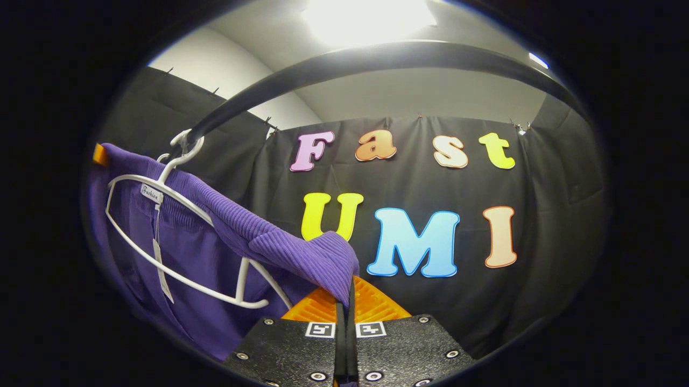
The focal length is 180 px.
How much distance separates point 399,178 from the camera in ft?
2.52

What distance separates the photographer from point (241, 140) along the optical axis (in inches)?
46.12

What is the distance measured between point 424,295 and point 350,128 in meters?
1.12

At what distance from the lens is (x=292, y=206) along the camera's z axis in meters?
0.94

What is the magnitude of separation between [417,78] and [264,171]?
213.9 cm

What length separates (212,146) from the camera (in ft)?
3.58

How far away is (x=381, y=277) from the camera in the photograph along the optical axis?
57.6cm

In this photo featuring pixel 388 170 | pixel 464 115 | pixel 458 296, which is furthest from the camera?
pixel 464 115

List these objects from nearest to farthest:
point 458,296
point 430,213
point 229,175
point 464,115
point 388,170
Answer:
point 458,296, point 430,213, point 388,170, point 229,175, point 464,115

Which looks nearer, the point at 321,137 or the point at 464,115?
the point at 321,137

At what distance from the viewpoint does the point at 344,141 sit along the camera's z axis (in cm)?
102.6

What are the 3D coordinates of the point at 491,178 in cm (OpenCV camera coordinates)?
(68.0, -10.2, 57.9)

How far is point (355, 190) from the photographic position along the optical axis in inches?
32.63

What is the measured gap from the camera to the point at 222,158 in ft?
3.62

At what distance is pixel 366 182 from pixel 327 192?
0.22 metres

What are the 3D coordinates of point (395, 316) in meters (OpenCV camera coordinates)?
(0.029, 0.077, 0.073)

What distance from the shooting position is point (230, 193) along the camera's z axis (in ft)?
3.32

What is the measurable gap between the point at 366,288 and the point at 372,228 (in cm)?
60.0

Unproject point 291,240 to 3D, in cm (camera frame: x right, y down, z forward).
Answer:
(-4.1, 3.7, 12.3)

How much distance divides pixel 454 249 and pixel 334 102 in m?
2.68

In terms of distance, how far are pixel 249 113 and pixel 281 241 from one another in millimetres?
1639

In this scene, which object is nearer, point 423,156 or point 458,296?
point 458,296

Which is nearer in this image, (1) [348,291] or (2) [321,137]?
(1) [348,291]
